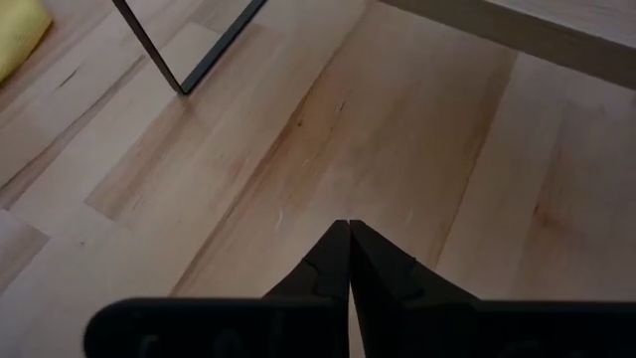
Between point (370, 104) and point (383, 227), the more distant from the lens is point (370, 104).
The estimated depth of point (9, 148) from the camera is 239 millimeters.
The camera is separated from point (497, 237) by 212 millimeters.
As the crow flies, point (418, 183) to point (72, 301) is 237 millimeters.
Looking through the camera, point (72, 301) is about 196 millimeters away.
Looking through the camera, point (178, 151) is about 238 millimeters away.
